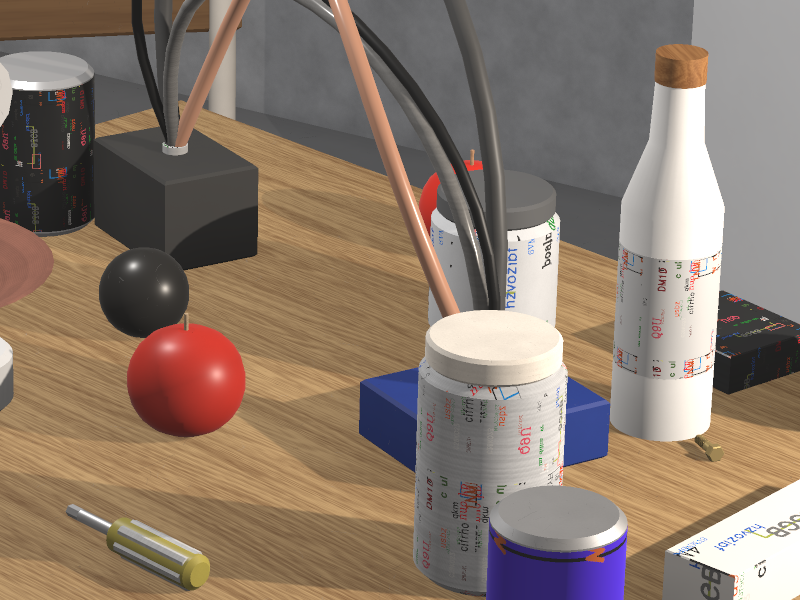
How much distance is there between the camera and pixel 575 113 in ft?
15.901

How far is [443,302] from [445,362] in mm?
178

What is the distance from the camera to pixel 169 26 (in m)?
2.173

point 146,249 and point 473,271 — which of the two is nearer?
point 473,271

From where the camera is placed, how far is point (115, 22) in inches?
132.22

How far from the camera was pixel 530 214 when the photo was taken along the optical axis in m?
2.029

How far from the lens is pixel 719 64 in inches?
132.60

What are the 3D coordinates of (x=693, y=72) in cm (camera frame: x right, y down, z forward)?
(16.7, -12.9, 187.2)

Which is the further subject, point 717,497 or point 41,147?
point 41,147

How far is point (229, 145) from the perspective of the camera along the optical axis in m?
2.402

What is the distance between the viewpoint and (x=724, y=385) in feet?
6.583

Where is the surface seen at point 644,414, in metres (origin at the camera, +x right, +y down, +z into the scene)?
(0.144, 0.067, 1.938)

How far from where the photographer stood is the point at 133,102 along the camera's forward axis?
17.033 ft

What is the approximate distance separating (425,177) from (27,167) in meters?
2.725

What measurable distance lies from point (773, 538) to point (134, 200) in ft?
1.981

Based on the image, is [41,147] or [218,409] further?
[41,147]

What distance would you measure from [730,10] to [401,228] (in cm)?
116.1
